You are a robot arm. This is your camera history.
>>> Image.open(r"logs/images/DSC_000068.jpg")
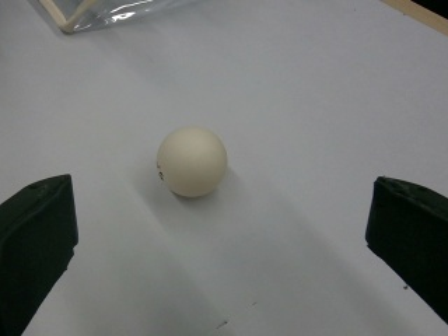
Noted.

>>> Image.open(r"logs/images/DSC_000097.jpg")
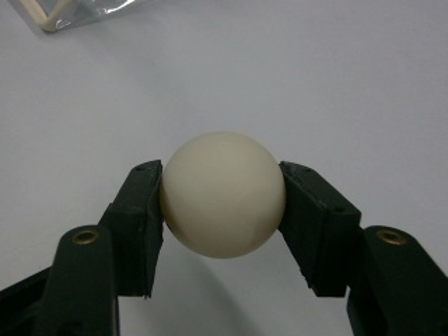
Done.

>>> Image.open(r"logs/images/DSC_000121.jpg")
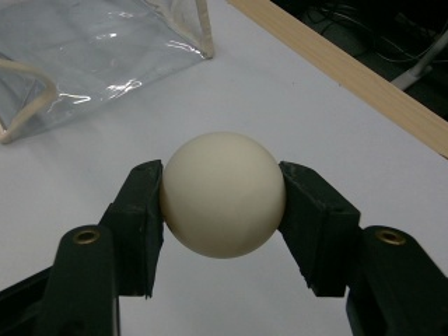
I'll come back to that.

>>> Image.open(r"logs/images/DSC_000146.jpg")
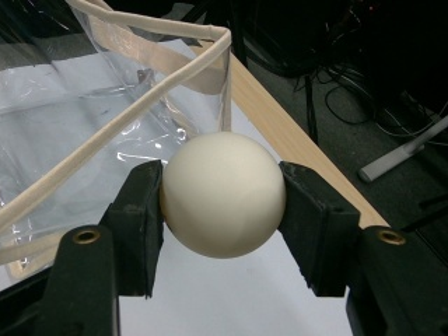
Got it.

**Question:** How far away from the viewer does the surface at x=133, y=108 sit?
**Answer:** ~7 inches

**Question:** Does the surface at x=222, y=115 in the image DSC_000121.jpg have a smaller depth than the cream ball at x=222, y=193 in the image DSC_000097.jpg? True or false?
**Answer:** False

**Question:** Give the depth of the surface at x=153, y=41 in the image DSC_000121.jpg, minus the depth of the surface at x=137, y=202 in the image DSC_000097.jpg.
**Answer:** 11 inches

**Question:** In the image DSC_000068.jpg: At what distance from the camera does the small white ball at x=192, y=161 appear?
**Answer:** ~6 inches

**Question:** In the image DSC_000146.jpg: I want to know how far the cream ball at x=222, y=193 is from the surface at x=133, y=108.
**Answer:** ~4 inches

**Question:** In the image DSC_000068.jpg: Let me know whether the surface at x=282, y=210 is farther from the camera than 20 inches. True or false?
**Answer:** False

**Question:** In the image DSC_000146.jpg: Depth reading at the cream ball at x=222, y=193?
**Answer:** ~3 inches

